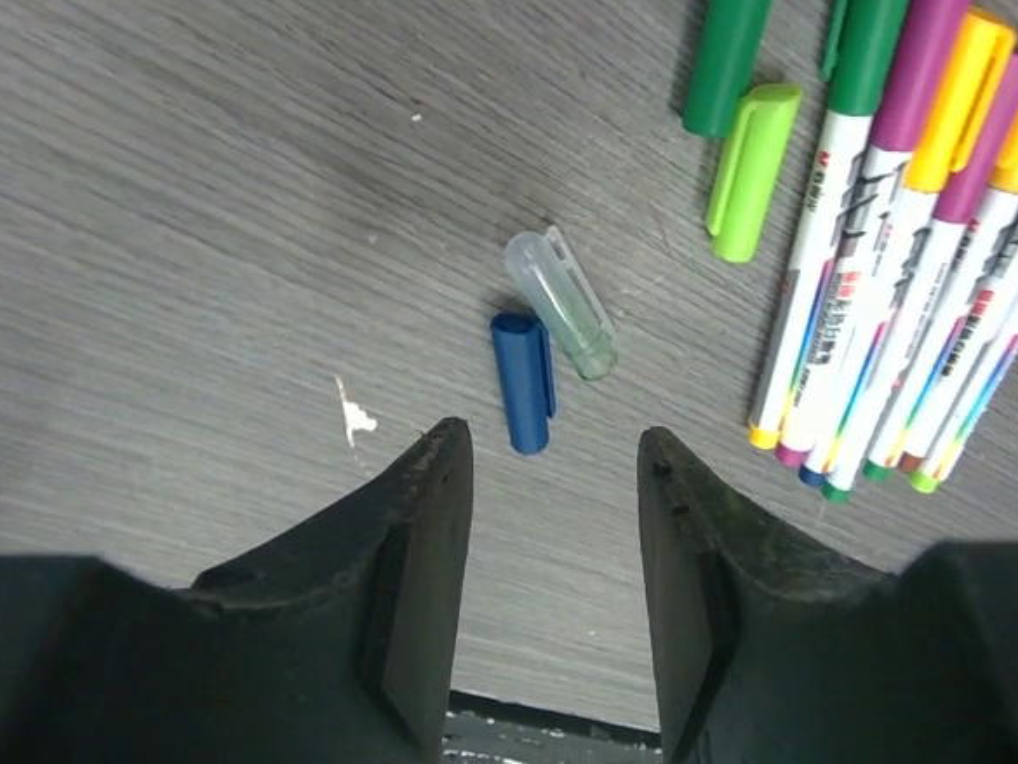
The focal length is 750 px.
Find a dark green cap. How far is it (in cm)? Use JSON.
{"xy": [709, 110], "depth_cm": 16.2}
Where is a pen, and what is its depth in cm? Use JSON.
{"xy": [879, 14], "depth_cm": 15.7}
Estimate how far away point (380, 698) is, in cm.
7.4
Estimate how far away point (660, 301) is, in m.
0.200
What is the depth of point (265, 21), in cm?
14.6
